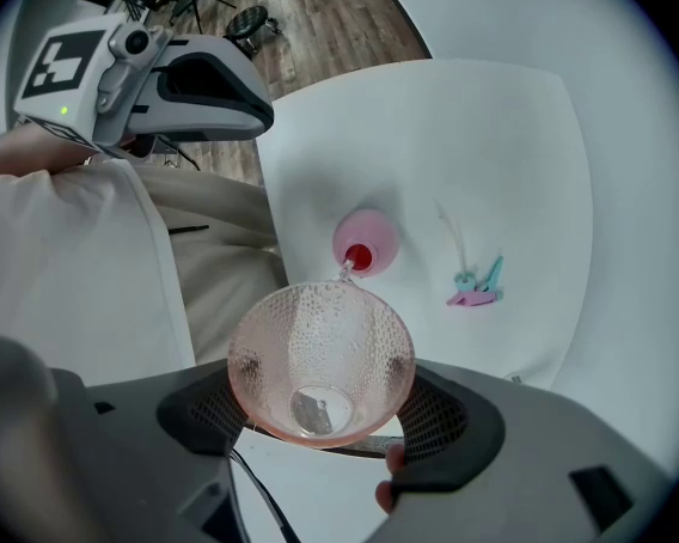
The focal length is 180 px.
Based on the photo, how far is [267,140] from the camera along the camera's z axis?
10.27 inches

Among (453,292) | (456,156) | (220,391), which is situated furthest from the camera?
(453,292)

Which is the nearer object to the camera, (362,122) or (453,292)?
(362,122)

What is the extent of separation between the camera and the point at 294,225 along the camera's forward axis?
0.966 ft

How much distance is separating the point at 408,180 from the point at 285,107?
24.0 cm

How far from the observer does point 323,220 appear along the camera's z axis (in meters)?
0.283

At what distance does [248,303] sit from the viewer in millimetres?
273

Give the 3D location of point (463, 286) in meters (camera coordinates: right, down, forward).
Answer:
(0.186, 0.022, 0.247)

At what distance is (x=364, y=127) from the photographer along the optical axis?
0.230m

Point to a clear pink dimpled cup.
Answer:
[318, 357]

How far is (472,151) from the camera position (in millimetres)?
206

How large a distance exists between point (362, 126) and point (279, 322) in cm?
29.1

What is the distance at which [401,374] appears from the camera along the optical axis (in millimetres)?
68

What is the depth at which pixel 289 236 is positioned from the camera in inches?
11.88

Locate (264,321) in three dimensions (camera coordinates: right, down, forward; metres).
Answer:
(-0.033, 0.022, 0.075)

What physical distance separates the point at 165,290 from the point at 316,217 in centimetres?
22.8

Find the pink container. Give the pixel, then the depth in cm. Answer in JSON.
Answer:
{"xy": [367, 244], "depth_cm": 13.0}

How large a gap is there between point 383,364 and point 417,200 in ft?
0.794

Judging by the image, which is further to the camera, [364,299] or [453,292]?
[453,292]

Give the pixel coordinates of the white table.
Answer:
[507, 160]
